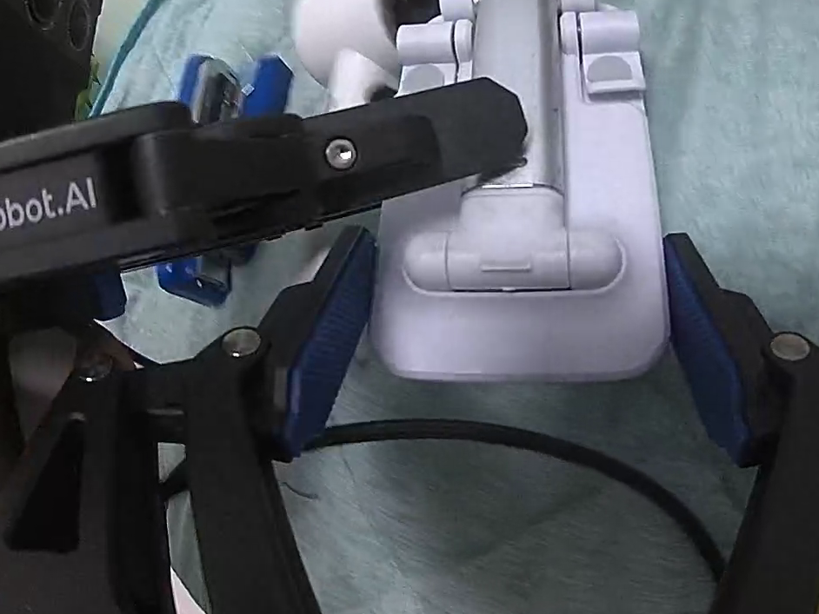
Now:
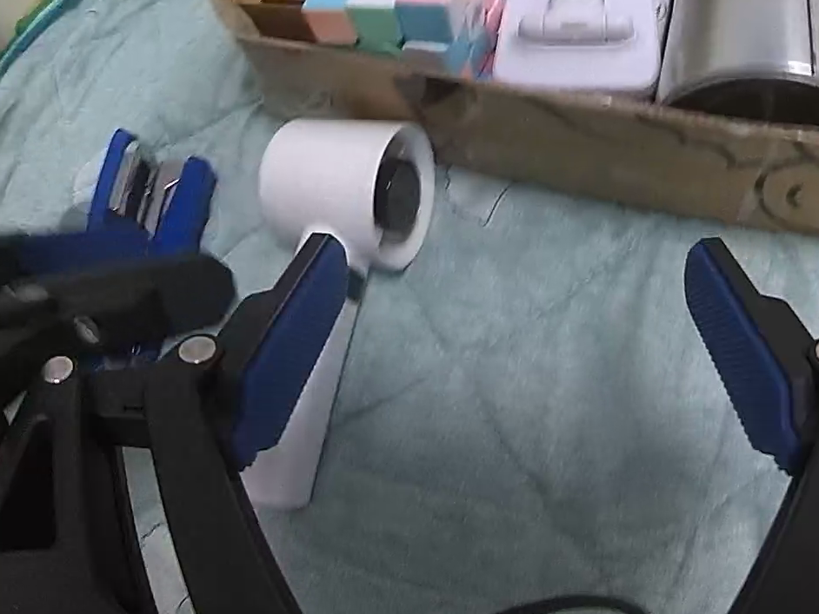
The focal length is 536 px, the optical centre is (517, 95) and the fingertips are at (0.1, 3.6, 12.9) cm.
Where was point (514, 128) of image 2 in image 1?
out of view
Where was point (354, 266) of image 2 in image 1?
[379, 74]
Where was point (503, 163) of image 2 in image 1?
out of view
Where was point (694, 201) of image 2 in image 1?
out of view
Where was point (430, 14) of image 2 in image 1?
out of view
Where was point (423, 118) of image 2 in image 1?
out of view
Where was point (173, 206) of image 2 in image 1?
[249, 101]
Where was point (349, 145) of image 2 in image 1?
out of view
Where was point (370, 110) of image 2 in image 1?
out of view
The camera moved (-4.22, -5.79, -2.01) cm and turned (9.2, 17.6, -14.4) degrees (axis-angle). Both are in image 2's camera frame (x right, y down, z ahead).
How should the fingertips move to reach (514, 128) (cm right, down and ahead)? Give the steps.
Same point in image 1: out of view, so can't triangulate
Depth by eye ≈ 19.2 cm
Right of the camera = (x - centre x) · depth / focal length = (514 - 517) · 19.2 / 536 = -0.1 cm
Down from the camera = (y - centre y) · depth / focal length = (128 - 95) · 19.2 / 536 = 1.2 cm
From the fingertips = (right, down, depth) - fingertips = (-0.1, 1.2, 19.2) - (0.1, 3.6, 12.9) = (-0.2, -2.4, 6.3) cm
Between the fingers? no
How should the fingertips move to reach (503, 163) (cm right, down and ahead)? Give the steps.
Same point in image 1: out of view, so can't triangulate
Depth by eye ≈ 21.8 cm
Right of the camera = (x - centre x) · depth / focal length = (503 - 517) · 21.8 / 536 = -0.6 cm
Down from the camera = (y - centre y) · depth / focal length = (163 - 95) · 21.8 / 536 = 2.8 cm
From the fingertips = (right, down, depth) - fingertips = (-0.6, 2.8, 21.8) - (0.1, 3.6, 12.9) = (-0.7, -0.8, 8.9) cm
Between the fingers? no
